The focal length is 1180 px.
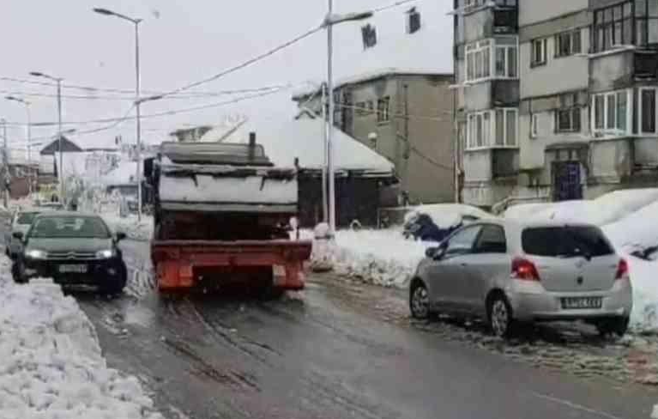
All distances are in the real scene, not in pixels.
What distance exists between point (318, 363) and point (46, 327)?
3.03 m

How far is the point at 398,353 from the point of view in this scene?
44.2 ft

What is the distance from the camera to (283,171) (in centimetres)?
2122

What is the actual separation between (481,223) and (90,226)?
9.68 m

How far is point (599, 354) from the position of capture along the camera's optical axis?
1338 centimetres

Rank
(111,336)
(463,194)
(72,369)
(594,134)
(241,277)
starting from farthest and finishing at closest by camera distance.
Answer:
(463,194), (594,134), (241,277), (111,336), (72,369)

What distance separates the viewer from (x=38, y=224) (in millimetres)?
23030

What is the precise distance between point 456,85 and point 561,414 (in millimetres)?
43964

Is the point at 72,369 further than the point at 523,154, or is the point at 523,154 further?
the point at 523,154

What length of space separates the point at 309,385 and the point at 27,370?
271 centimetres

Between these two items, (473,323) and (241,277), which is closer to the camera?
(473,323)

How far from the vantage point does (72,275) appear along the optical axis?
21099 millimetres

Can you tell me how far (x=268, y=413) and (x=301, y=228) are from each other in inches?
1596

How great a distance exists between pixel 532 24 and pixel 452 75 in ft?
49.2

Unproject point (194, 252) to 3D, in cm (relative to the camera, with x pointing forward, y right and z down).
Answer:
(2030, -233, 73)

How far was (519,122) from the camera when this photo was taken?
157 feet

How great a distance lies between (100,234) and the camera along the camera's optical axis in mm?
22659

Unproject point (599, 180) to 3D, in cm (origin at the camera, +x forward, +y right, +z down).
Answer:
(4052, 927, -98)

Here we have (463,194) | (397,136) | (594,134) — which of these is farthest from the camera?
(397,136)

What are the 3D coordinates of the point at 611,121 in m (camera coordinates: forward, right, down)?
(40.68, 9.71, -3.02)

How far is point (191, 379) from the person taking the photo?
11.4 m

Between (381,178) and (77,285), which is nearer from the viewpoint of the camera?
(77,285)

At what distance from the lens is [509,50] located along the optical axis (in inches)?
1895
